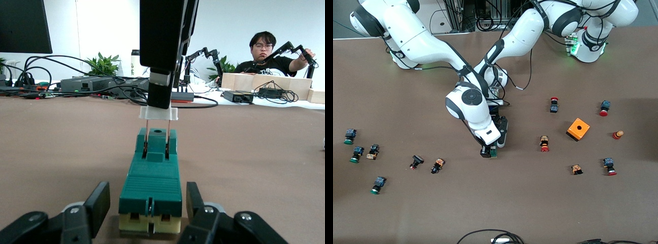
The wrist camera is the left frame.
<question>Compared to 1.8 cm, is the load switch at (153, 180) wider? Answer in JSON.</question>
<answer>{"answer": true}</answer>
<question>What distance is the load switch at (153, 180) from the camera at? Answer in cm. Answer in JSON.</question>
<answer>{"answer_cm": 15.2}</answer>
